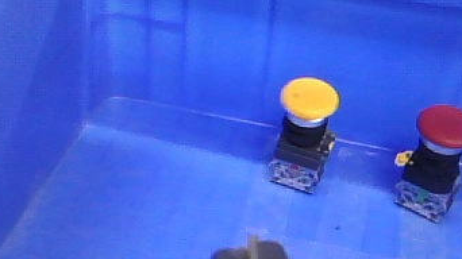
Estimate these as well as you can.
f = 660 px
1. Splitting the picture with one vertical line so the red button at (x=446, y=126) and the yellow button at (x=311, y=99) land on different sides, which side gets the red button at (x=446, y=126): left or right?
right
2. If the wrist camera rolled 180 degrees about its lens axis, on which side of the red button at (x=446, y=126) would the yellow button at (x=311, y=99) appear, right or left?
right
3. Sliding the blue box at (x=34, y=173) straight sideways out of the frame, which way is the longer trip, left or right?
right
